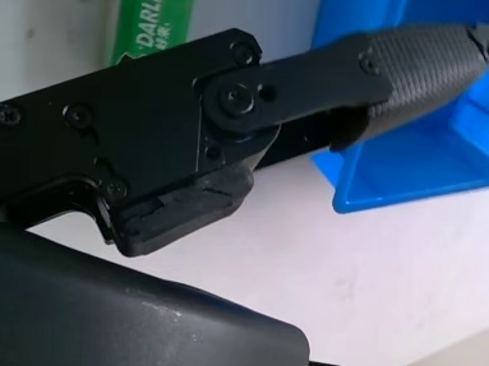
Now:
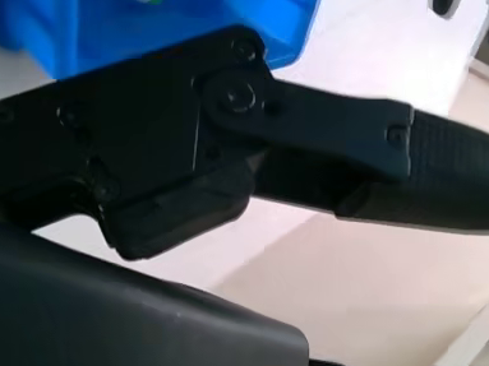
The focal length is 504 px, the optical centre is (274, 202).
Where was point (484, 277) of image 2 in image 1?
out of view
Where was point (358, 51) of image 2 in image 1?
out of view
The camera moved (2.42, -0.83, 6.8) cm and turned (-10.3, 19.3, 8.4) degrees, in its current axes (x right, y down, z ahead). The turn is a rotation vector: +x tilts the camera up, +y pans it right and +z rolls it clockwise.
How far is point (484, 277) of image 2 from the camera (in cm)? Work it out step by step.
In image 1: out of view, so can't triangulate
Estimated depth ≈ 89.0 cm
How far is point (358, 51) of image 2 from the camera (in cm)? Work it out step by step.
In image 1: out of view, so can't triangulate
Estimated depth ≈ 50.7 cm
